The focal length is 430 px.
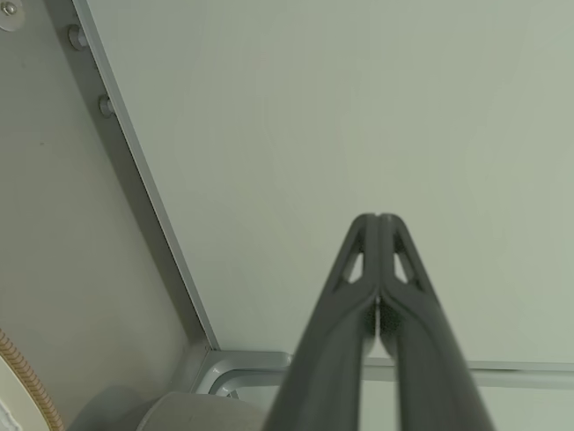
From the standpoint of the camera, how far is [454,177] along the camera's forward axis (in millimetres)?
606

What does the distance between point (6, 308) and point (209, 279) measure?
1.081ft

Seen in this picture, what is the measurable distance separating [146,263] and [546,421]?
90.6 centimetres

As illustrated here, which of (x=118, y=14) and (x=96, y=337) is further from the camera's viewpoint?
(x=96, y=337)

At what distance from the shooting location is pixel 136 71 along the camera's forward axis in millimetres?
647

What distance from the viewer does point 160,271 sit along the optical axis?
897 millimetres

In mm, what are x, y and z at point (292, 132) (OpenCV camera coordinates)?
(11, -123, 637)

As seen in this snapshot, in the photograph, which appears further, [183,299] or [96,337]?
[183,299]

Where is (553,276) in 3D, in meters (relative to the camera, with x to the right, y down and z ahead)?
(0.449, 0.104, 0.656)

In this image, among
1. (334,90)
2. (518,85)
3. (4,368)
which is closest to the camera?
(4,368)

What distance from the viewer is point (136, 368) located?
2.673 feet

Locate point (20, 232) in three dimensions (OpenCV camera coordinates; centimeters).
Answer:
(-33.9, 2.1, 61.0)

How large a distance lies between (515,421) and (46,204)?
98.9 centimetres

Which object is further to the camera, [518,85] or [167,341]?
[167,341]

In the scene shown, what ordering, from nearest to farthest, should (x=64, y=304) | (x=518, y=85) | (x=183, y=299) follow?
(x=518, y=85) → (x=64, y=304) → (x=183, y=299)

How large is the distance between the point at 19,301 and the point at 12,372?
7.63 inches

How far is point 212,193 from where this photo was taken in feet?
2.411

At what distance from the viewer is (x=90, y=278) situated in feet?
2.363

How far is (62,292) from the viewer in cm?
67.1

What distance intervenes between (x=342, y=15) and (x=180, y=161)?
0.343 meters

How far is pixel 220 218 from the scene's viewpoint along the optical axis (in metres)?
0.758

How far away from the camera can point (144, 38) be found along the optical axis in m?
0.616

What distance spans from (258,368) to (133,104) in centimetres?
60.3
